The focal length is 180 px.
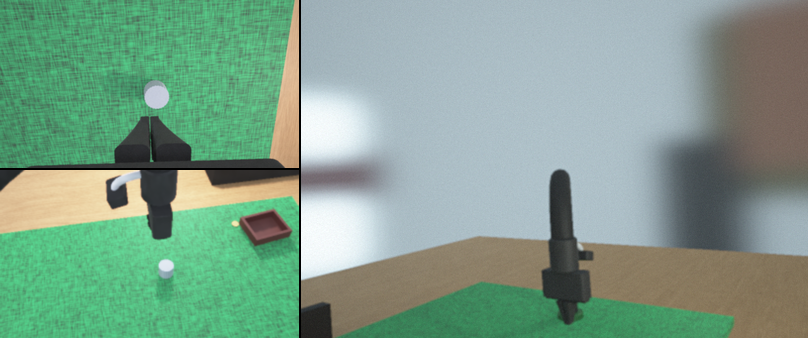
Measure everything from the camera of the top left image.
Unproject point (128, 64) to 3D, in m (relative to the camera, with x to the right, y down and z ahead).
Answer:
(-0.034, -0.032, 0.290)

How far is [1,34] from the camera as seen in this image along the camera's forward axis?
266 millimetres

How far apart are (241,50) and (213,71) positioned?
0.055m

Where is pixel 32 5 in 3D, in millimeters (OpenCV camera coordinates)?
(-168, -112, 257)

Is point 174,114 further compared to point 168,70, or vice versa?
point 174,114

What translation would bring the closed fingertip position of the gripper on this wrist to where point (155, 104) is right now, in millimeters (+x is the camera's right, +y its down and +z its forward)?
(10, -3, 137)

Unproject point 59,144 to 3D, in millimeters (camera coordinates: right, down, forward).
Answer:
(-161, 109, 323)

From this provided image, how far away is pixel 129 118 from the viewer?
1.042 ft

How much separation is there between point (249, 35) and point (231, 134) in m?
0.181

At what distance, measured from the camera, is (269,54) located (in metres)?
0.300

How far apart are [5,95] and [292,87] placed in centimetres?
123.7

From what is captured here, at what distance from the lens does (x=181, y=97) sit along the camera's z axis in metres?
0.312

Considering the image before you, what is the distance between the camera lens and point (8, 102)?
0.296 m

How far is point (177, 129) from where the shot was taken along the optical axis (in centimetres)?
33.0

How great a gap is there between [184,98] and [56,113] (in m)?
0.221

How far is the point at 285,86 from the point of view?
0.986 m

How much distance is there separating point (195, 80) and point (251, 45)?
106 mm

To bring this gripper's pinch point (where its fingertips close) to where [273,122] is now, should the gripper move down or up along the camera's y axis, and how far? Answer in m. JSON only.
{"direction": "down", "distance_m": 0.038}

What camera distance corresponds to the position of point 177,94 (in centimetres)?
31.0

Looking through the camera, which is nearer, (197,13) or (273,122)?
(197,13)

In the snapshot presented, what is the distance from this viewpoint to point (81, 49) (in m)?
0.278

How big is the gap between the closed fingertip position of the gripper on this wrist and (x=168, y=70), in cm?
16.7

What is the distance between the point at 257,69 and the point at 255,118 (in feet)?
0.307
